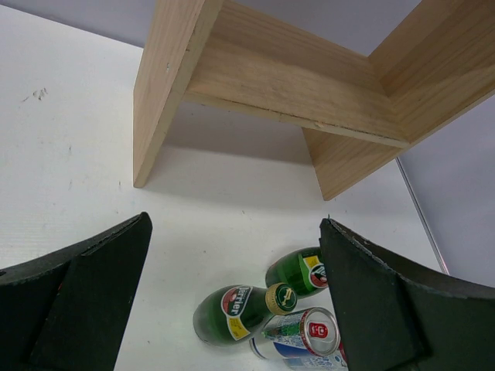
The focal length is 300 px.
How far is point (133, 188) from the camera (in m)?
0.455
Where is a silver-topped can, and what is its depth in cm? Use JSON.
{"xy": [306, 332], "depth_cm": 33.5}
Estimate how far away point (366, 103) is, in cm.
46.9
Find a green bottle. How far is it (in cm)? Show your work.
Location: (227, 318)
Edge pixels: (236, 285), (252, 335)
Size in the image = √((252 - 236)² + (335 - 285)²) = 52 px
Physical size ≈ 5.5 cm
Depth = focal length · physical size / size in the image = 300 · 5.5 / 52 = 31.7 cm
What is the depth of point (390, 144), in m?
0.471
